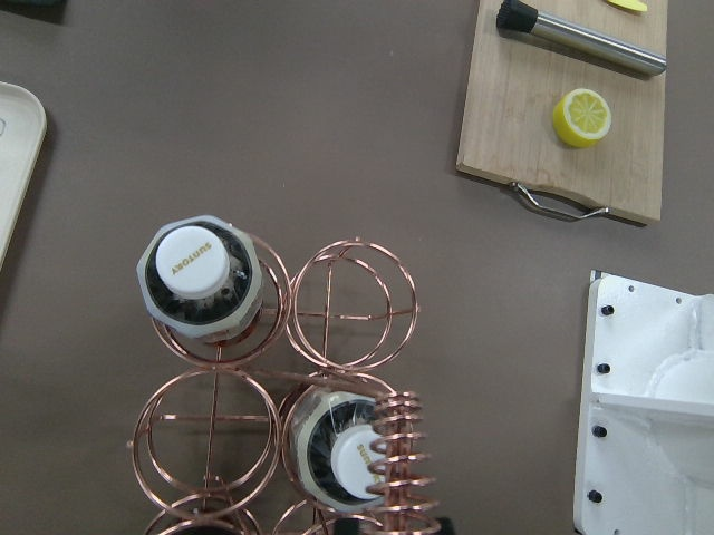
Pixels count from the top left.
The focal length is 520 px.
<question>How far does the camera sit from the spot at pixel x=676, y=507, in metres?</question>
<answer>0.506 metres</answer>
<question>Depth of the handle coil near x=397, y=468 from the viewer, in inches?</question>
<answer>10.3 inches</answer>
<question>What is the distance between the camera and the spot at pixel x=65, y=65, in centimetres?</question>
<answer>47.0 centimetres</answer>
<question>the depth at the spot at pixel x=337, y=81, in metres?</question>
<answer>0.530 metres</answer>
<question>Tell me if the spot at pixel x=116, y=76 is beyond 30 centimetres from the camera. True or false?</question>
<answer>true</answer>
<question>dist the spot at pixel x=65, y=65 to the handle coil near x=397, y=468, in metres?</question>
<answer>0.455 metres</answer>
